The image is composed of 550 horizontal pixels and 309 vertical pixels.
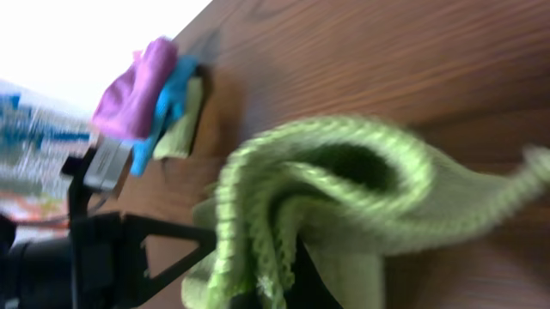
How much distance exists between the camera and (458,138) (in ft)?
0.468

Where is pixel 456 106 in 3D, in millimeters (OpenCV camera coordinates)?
(98, -25, 147)

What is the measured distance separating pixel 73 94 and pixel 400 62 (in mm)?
1083

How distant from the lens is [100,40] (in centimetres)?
66.7

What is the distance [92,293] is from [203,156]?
0.185 m

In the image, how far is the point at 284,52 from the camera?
0.269 meters

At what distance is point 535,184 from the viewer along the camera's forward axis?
117 mm

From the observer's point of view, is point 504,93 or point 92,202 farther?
point 92,202

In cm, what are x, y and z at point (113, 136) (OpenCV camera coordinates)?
(-19.9, -2.2, 34.8)

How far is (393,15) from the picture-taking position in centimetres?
19.1

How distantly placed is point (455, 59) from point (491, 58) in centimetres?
1.7

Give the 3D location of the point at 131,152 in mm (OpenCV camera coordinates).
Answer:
(-122, -1, 241)

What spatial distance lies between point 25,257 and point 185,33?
1.434 ft

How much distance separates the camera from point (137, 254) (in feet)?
0.664

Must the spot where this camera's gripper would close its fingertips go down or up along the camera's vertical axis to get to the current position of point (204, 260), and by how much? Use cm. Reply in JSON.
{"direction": "down", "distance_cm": 5.8}

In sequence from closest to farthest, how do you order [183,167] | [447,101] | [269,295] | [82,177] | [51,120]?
[269,295]
[447,101]
[82,177]
[183,167]
[51,120]

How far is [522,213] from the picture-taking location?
0.388 feet

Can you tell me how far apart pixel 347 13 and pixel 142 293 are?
26.2cm

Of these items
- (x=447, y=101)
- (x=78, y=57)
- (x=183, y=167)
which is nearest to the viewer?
(x=447, y=101)

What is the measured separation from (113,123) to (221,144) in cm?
14.6

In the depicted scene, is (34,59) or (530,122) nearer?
(530,122)

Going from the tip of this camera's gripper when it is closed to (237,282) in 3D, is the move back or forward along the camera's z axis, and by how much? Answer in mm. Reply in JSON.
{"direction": "back", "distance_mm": 32}

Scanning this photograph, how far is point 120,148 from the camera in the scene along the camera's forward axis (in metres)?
0.231

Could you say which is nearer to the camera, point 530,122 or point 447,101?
point 530,122

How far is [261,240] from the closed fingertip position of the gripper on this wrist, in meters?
0.025

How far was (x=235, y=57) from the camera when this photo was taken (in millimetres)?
340

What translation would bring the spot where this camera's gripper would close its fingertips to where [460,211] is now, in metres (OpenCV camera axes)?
(0.079, -0.010, 0.021)
